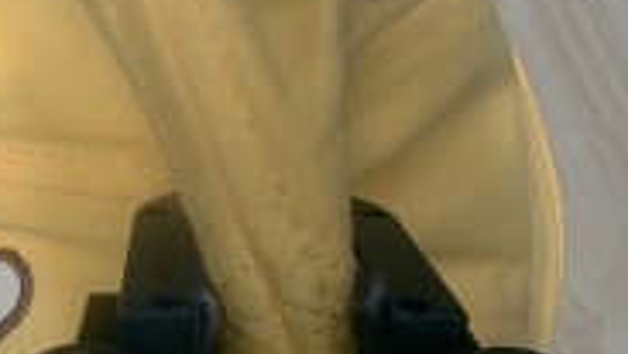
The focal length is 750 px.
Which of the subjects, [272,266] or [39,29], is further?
[39,29]

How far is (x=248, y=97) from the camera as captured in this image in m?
0.088

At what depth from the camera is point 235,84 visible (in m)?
0.088

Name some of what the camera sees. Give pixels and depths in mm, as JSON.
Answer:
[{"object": "hat", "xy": [265, 122], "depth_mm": 88}]

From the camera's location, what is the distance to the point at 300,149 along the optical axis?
0.296 ft

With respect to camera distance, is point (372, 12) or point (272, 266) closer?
point (272, 266)

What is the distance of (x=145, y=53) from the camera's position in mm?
89

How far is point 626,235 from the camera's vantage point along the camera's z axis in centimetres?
34.3

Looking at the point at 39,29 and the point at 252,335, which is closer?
the point at 252,335

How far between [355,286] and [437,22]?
73 millimetres

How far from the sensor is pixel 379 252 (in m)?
0.094

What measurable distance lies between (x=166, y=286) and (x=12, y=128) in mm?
54

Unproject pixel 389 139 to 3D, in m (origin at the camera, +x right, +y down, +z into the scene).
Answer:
(0.014, -0.007, 0.148)

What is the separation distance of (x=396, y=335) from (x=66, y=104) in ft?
0.222

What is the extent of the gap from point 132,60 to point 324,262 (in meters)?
0.034

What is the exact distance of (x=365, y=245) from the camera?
0.096 meters

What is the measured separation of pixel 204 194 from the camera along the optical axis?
8.7cm

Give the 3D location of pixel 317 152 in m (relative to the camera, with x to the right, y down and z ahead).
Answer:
(0.000, -0.003, 0.092)
